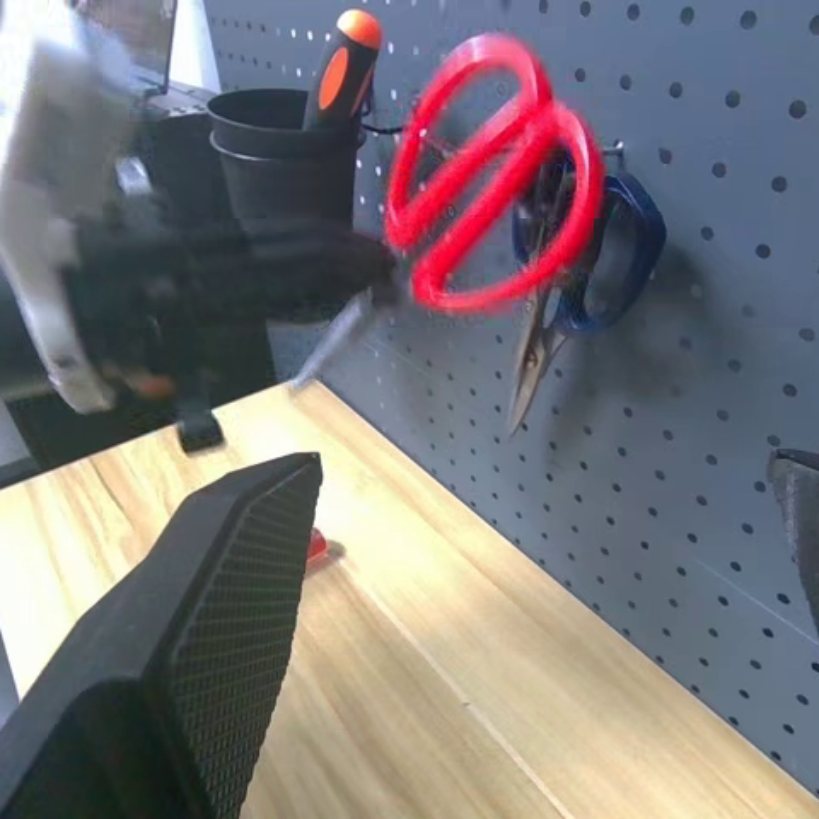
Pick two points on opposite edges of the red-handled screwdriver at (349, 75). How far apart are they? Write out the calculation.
Actual span ~ 2.9 cm
Edge pixels: (319, 65), (371, 83)
Span in the image = sqrt((371 - 319)**2 + (83 - 65)**2) = 55 px
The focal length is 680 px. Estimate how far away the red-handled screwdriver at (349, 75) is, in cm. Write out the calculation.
Depth = focal length * actual span / span in the image = 680 * 2.9 / 55 = 35.9 cm
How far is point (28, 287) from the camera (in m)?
0.205
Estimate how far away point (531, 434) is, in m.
0.411
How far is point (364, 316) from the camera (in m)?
0.309
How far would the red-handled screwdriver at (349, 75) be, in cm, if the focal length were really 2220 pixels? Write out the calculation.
Depth = focal length * actual span / span in the image = 2220 * 2.9 / 55 = 117.1 cm
